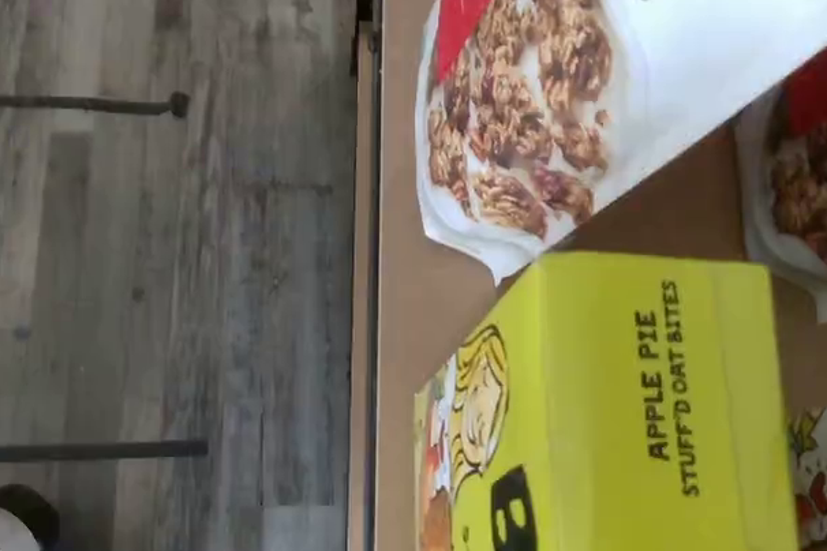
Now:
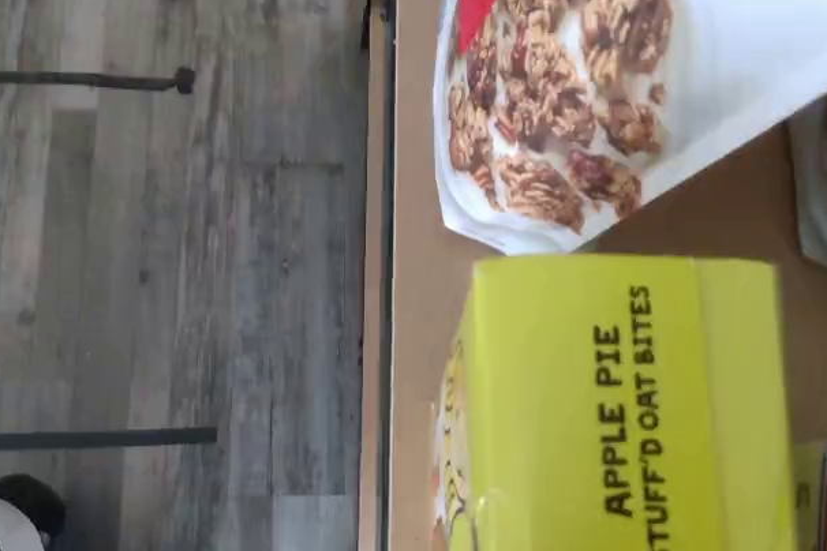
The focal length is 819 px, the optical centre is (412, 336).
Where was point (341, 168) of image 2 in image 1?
[330, 190]
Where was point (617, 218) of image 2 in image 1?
[574, 226]
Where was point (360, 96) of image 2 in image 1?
[349, 120]
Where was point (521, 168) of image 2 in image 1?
[492, 182]
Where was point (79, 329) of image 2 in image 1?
[74, 345]
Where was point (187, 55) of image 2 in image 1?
[181, 81]
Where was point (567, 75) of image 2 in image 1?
[527, 102]
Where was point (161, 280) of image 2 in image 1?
[155, 297]
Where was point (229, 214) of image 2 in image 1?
[222, 234]
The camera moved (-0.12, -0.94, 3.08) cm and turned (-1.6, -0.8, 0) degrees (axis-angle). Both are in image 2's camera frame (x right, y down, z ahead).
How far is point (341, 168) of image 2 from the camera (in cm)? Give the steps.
Match in image 1: (330, 190)
Lens distortion: small
Without the rotation = (330, 190) rotated by (1.6, 0.8, 0) degrees = (341, 166)
Parallax in y = 166 - 168 = -2 px, too small to triangulate
Depth ≈ 107.3 cm
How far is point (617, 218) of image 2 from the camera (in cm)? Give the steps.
Match in image 1: (574, 226)
Lens distortion: small
Without the rotation = (574, 226) rotated by (1.6, 0.8, 0) degrees = (587, 202)
Parallax in x = 587 - 617 = -30 px
Pixels from centre = 587 - 412 = 175 px
Depth = (focal length × move right - pixels from centre × move ahead) / parallax = (819 × (-0.12) - 175 × 3.08) / (-30) = (-98.28 - 539) / (-30) = -637.28 / (-30) = 21.2 cm
